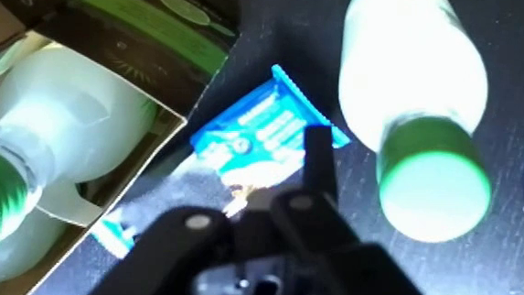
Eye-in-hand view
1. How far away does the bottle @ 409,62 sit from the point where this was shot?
Around 0.205 meters.
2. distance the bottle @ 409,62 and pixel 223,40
Around 0.106 meters.
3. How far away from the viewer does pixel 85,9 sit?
Around 0.238 meters.
